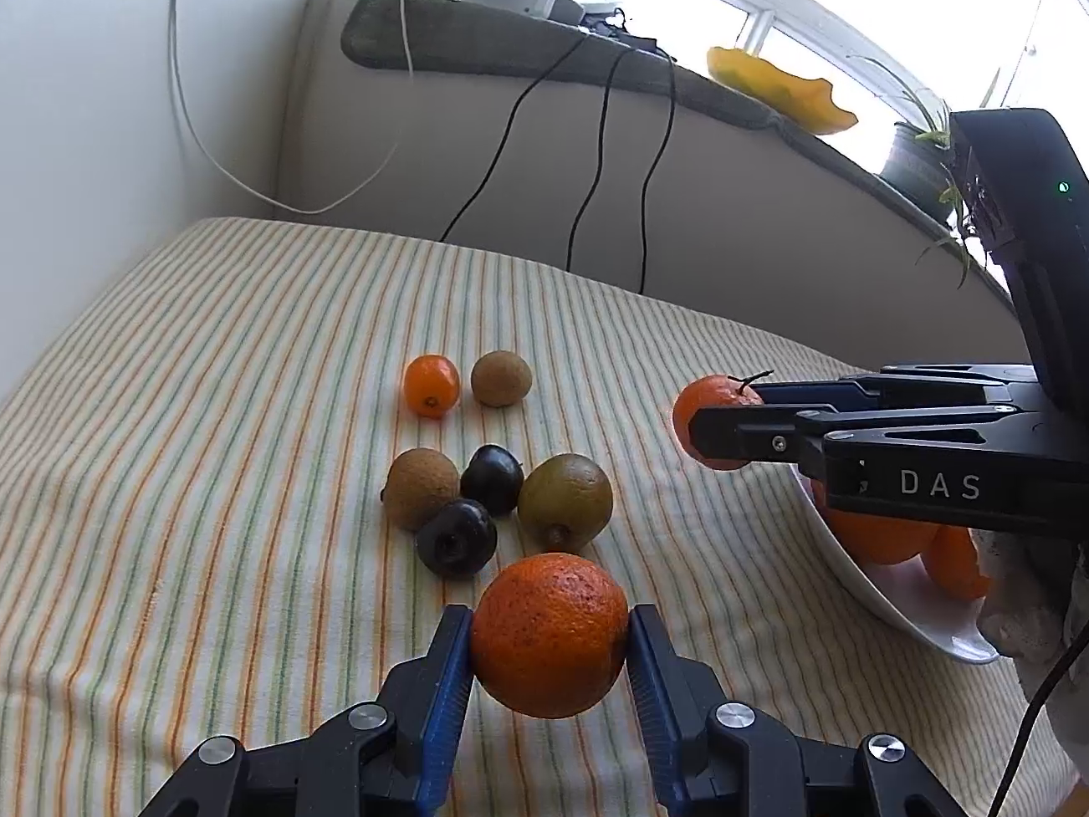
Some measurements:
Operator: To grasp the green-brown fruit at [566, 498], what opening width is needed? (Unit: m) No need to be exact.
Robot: 0.03 m
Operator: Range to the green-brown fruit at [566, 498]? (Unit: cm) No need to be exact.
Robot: 16 cm
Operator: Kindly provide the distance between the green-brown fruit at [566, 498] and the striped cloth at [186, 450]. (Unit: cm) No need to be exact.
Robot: 14 cm
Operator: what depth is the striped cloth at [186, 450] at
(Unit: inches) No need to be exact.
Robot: 6 in
